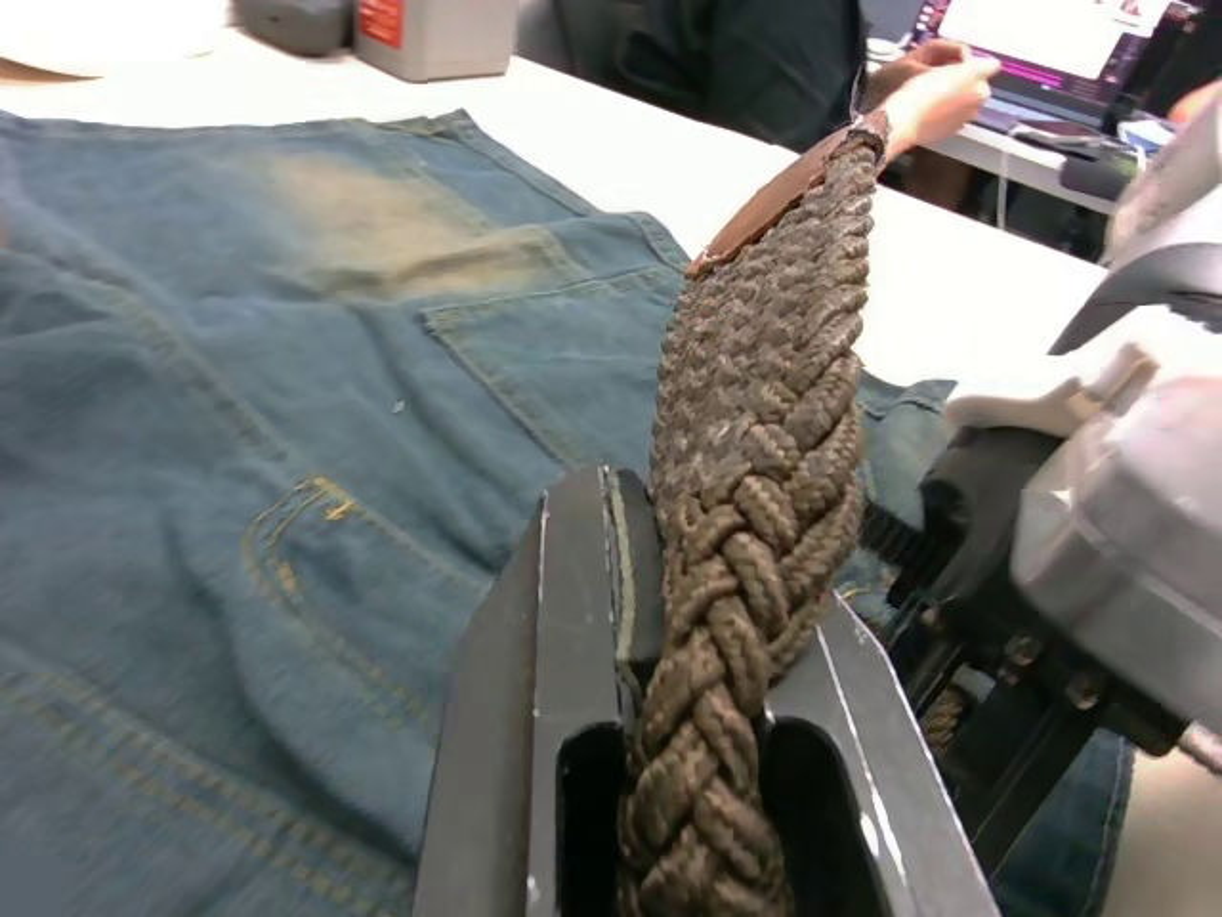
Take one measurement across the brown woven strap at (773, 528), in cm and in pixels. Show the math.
Real span: about 1.8 cm
Endpoints: (658, 518), (854, 535)
Apparent span = sqrt((854 - 658)^2 + (535 - 518)^2) = 197 px
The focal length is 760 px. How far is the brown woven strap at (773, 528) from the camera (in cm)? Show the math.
Depth = focal length * real span / apparent span = 760 * 1.8 / 197 = 6.9 cm
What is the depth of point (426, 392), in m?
0.298
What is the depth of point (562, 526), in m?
0.075
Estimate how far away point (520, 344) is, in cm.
33.9
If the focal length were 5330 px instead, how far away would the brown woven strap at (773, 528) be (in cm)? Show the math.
Depth = focal length * real span / apparent span = 5330 * 1.8 / 197 = 48.7 cm
